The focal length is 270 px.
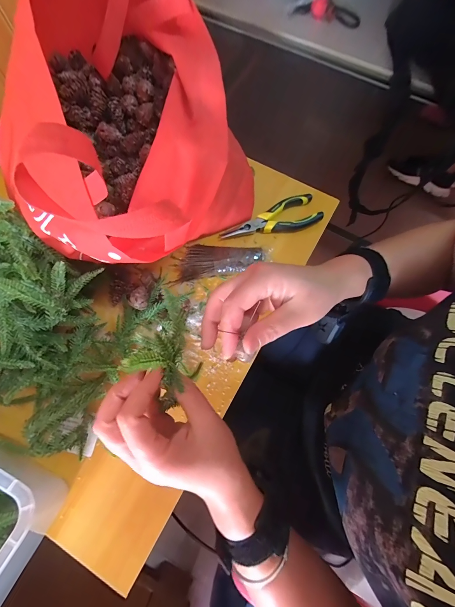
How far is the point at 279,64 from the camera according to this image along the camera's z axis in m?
0.530

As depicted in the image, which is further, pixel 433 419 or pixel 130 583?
pixel 130 583

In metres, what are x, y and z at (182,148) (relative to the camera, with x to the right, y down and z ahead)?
(-0.048, -0.166, 0.289)

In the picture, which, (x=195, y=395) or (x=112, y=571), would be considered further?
(x=112, y=571)

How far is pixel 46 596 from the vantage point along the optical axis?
1.544ft

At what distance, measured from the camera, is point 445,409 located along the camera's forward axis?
18.9 cm

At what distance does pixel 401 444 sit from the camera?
19.5 centimetres

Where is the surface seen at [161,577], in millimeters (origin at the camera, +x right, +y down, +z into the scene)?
(-155, 640, 630)

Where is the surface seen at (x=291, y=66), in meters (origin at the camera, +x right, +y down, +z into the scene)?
(0.123, -0.456, 0.520)

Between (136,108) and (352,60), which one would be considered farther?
(352,60)

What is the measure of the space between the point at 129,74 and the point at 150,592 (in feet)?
3.202

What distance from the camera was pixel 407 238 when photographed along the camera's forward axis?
0.295 metres

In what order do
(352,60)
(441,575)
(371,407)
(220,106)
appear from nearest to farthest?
(441,575) < (371,407) < (220,106) < (352,60)

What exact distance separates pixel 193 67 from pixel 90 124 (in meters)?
0.171

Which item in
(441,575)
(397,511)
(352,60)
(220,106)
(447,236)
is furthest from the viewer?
(352,60)

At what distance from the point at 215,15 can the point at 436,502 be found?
2.660 feet

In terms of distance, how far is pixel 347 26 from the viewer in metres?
0.501

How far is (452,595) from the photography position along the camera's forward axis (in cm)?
13.9

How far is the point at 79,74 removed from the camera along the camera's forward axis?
14.44 inches

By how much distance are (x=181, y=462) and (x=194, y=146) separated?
301 mm

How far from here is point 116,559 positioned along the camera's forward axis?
0.303 m

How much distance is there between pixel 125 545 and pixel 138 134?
527 mm

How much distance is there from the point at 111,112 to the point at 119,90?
0.032 meters
